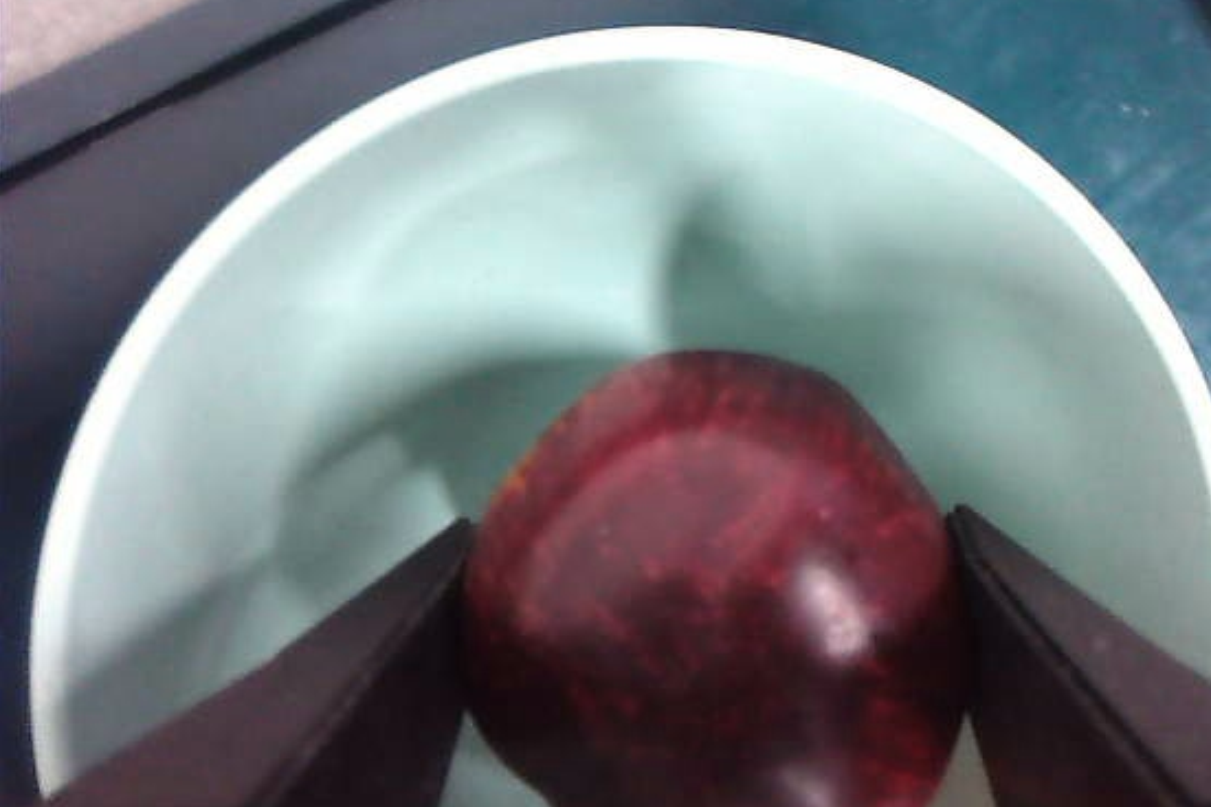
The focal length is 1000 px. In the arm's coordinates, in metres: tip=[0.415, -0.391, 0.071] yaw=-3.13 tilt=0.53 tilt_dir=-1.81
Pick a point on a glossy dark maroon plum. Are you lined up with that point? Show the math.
Glossy dark maroon plum: at (717, 640)
Spot straight below the gripper: (725, 542)
Gap right in the picture ≈ -0.006 m
Gap up in the picture ≈ -0.006 m
Picture right, in the arm's axes = (cos(yaw), sin(yaw)) = (cos(-3.13), sin(-3.13)) = (-1.000, -0.012)
Picture up, in the arm's axes = (-sin(yaw), cos(yaw)) = (0.012, -1.000)
Move = gap right × picture right + gap up × picture up = -0.006 × (-1.000, -0.012) + (-0.006) × (0.012, -1.000) = (0.006, 0.006) m
New position = tip + move = (0.415, -0.391) + (0.006, 0.006) = (0.421, -0.385) m
Distance to move = √(0.006² + 0.006²) = 0.008 m
Lined up (within 0.02 m)? 0.008 < 0.02, so yes
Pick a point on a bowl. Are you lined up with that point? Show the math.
Bowl: at (552, 212)
Spot straight below the gripper: (725, 542)
Gap right in the picture ≈ -0.022 m
Gap up in the picture ≈ 0.043 m
Picture right, in the arm's axes = (cos(yaw), sin(yaw)) = (cos(-3.13), sin(-3.13)) = (-1.000, -0.012)
Picture up, in the arm's axes = (-sin(yaw), cos(yaw)) = (0.012, -1.000)
Move = gap right × picture right + gap up × picture up = -0.022 × (-1.000, -0.012) + 0.043 × (0.012, -1.000) = (0.023, -0.043) m
New position = tip + move = (0.415, -0.391) + (0.023, -0.043) = (0.438, -0.434) m
Distance to move = √(0.023² + (-0.043)²) = 0.049 m
Lined up (within 0.02 m)? 0.049 ≥ 0.02, so no
